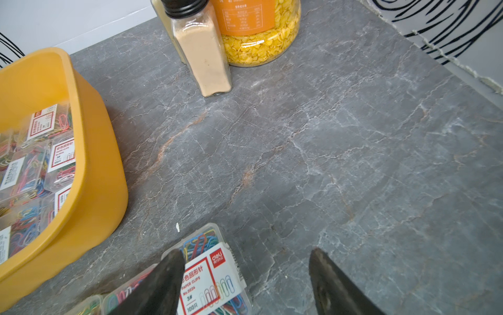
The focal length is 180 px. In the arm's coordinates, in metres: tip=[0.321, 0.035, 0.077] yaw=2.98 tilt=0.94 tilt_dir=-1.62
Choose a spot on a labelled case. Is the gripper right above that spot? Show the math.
Labelled case: pixel (215, 275)
Where the gripper would land: (259, 256)
Error right in the image: about -0.031 m
Error up in the image: about -0.012 m
Image right, in the arm's axes = (cos(yaw), sin(yaw)) = (cos(2.98), sin(2.98)) = (-0.987, 0.161)
Image up, in the arm's axes = (-sin(yaw), cos(yaw)) = (-0.161, -0.987)
Move = error right * image right + error up * image up = -0.031 * (-0.987, 0.161) + (-0.012) * (-0.161, -0.987) = (0.033, 0.007) m
Target = tip + move = (0.321, 0.035) + (0.033, 0.007) = (0.354, 0.042) m
Length of the move = sqrt(0.033^2 + 0.007^2) = 0.034 m
Lined up (within 0.02 m)? 0.034 >= 0.02, so no
